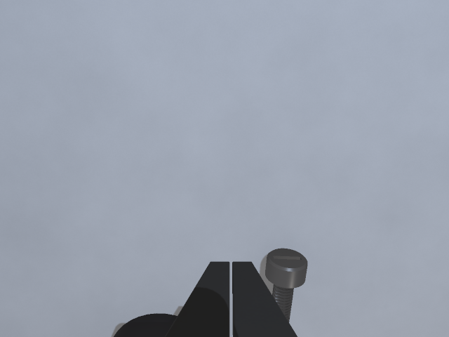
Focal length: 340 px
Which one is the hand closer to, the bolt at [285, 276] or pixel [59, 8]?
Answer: The bolt at [285, 276] is the closer one.
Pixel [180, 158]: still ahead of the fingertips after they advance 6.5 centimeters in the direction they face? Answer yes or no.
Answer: yes
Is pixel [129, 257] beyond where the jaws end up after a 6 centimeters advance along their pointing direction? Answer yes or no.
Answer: yes
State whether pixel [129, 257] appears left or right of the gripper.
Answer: Left, I think.
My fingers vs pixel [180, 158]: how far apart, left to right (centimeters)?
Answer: Roughly 3.6 centimeters to the left for pixel [180, 158].
